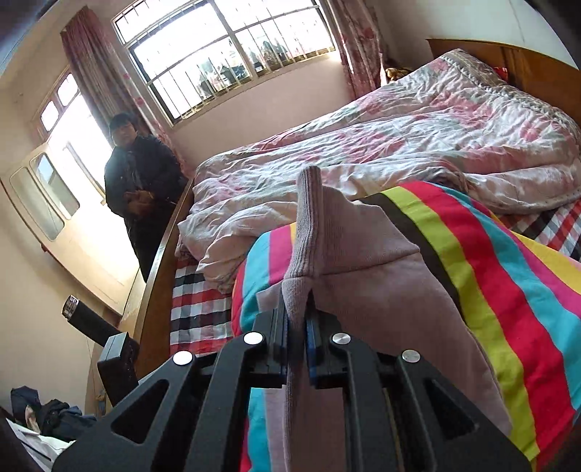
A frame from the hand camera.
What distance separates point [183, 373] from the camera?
5.6 cm
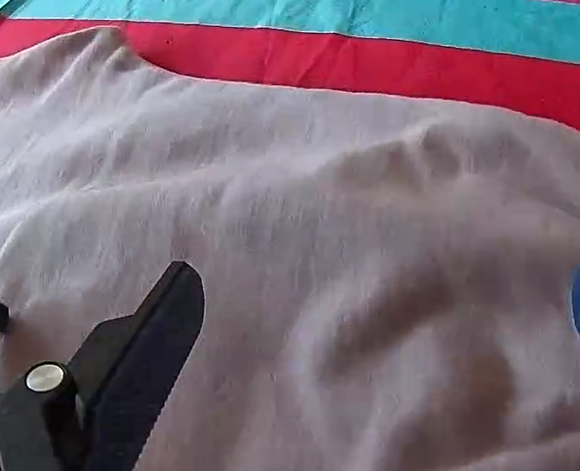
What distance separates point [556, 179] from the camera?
17.7 cm
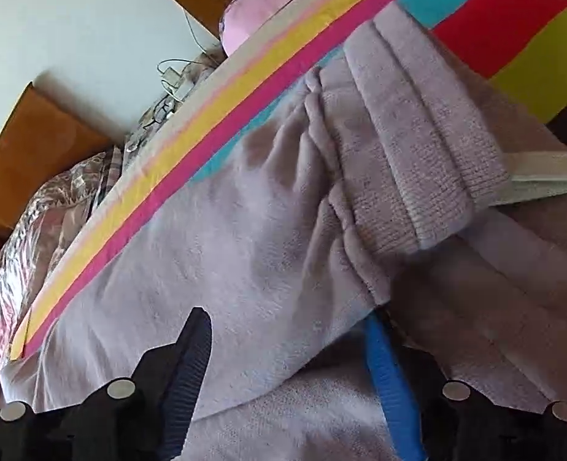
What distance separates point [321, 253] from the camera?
12.5 cm
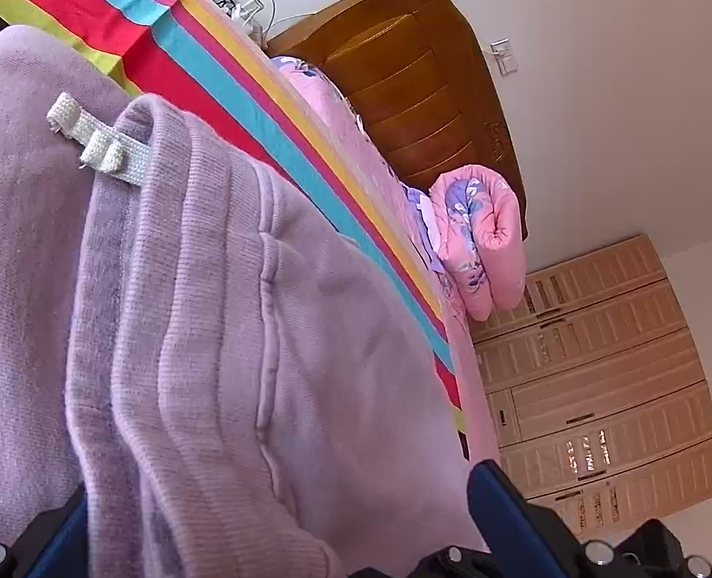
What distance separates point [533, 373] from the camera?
273.7 cm
